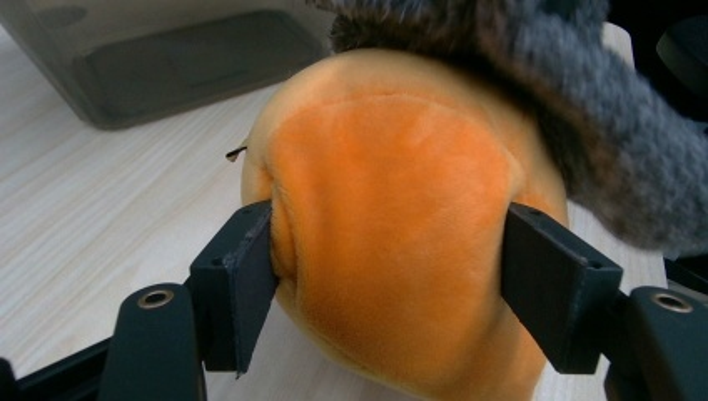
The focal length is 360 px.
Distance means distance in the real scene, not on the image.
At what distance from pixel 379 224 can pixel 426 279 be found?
0.02 m

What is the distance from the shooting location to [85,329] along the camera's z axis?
162 millimetres

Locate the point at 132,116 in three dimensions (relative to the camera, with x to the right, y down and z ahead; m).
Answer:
(-0.147, -0.056, 0.240)

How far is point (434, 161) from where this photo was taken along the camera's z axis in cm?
7.9

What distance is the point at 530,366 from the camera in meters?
0.09

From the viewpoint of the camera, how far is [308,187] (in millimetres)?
83

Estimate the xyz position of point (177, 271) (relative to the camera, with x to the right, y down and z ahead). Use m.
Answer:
(-0.088, 0.036, 0.181)

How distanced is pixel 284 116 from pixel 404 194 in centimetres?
3.4

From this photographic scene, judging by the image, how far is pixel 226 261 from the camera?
6.7 centimetres

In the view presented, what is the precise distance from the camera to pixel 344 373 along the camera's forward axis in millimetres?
156

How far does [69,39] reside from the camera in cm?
19.0

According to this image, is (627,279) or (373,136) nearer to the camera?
(373,136)

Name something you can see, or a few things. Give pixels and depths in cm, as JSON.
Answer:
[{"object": "grey fuzzy cloth", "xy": [583, 141], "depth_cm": 9.6}, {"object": "orange plush toy", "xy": [391, 243], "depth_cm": 7.9}, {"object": "grey box", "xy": [174, 59], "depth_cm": 22.6}]

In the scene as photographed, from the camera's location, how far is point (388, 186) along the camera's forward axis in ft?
0.26

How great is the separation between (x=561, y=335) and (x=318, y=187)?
5.7 cm

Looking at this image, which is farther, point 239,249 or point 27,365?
point 27,365

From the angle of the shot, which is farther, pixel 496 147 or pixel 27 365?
pixel 27 365

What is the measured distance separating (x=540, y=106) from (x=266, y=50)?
219 mm
